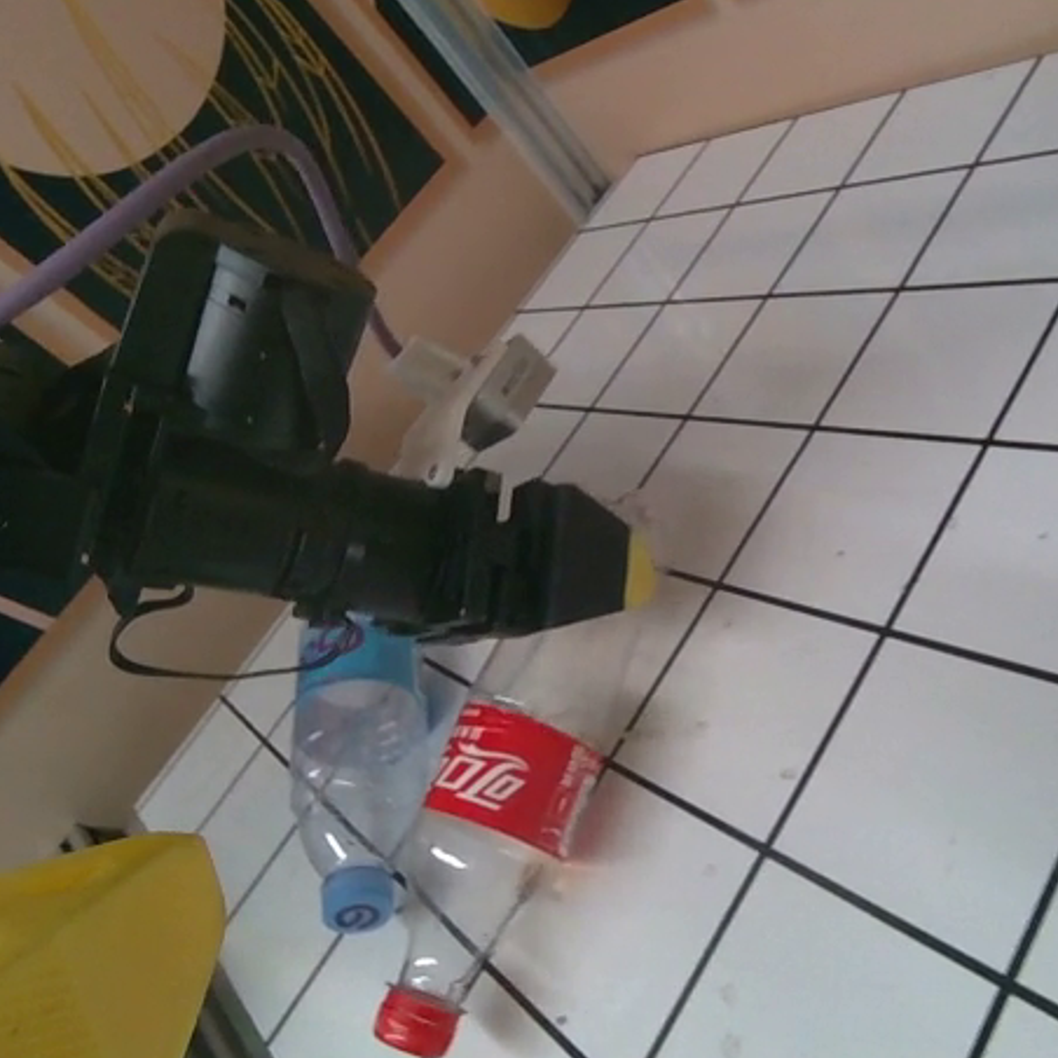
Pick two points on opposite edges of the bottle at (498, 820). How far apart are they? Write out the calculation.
Actual size ≈ 5.8 cm
Endpoints: (432, 791), (566, 851)
Size in the image = √((566 - 432)² + (851 - 791)²) = 147 px
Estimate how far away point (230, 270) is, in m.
0.28
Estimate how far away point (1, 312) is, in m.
0.24
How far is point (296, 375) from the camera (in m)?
0.30
